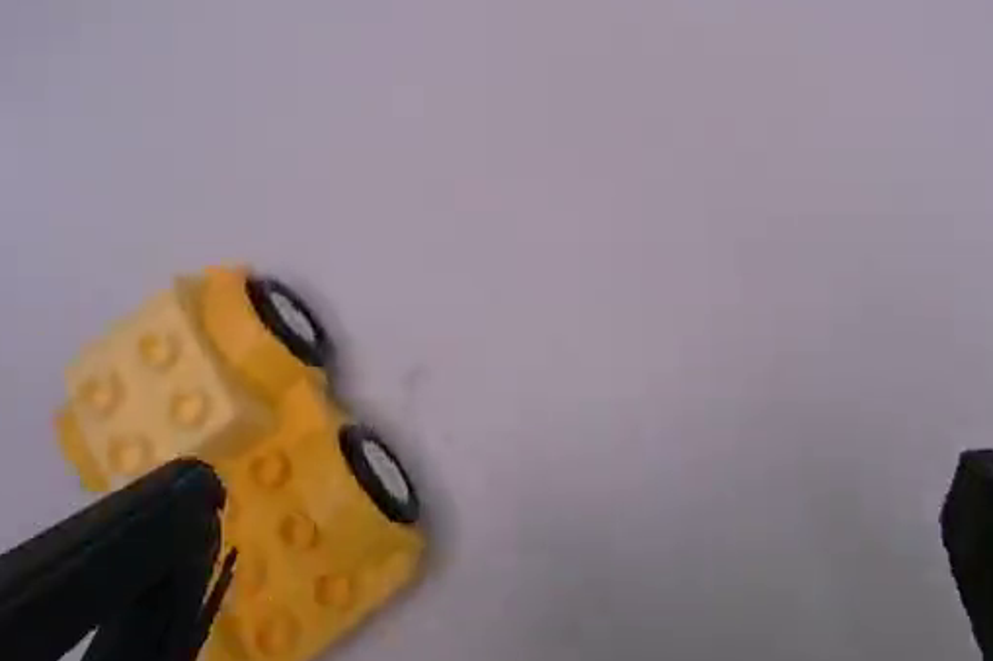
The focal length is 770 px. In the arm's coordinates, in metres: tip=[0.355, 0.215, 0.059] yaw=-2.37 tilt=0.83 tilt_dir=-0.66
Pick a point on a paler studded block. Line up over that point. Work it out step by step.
Paler studded block: pixel (162, 388)
Going straight down, the gripper lands at: (651, 506)
Error right in the picture ≈ -0.105 m
Error up in the picture ≈ 0.024 m
Picture right, in the arm's axes = (cos(yaw), sin(yaw)) = (cos(-2.37), sin(-2.37)) = (-0.717, -0.697)
Picture up, in the arm's axes = (-sin(yaw), cos(yaw)) = (0.697, -0.717)
Move = error right × picture right + error up × picture up = -0.105 × (-0.717, -0.697) + 0.024 × (0.697, -0.717) = (0.092, 0.056) m
New position = tip + move = (0.355, 0.215) + (0.092, 0.056) = (0.447, 0.271) m
Length of the move = √(0.092² + 0.056²) = 0.108 m
Lined up before moving (within 0.02 m)? 0.108 ≥ 0.02, so no
